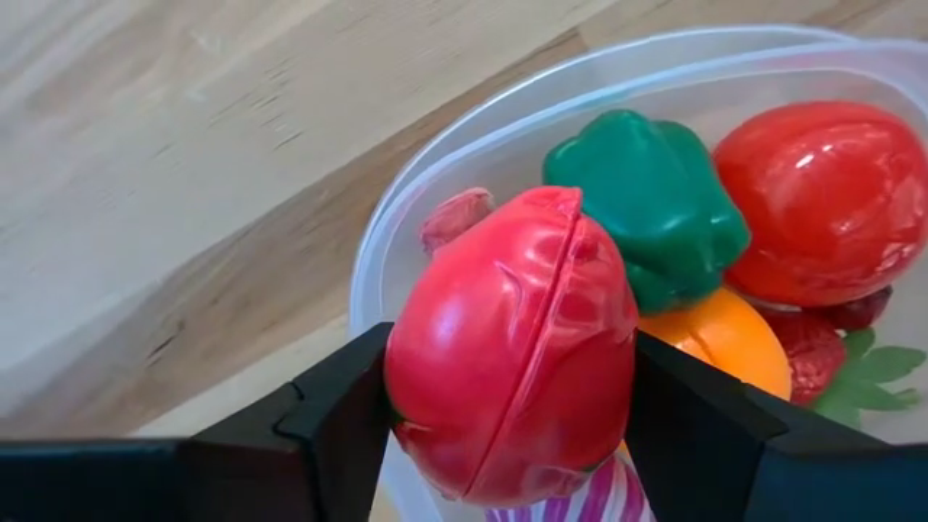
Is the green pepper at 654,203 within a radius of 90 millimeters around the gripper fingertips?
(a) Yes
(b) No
(a) Yes
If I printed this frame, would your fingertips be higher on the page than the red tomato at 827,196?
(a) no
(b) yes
(a) no
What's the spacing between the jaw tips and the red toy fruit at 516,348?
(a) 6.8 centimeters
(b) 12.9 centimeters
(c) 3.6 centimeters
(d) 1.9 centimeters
(c) 3.6 centimeters
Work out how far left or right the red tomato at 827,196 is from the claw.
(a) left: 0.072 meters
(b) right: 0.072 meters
(b) right: 0.072 meters
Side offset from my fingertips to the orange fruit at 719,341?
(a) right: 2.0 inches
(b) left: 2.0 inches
(a) right: 2.0 inches
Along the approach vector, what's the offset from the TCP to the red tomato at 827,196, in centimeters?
0.9 centimeters
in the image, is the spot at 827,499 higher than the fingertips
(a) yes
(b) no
(b) no
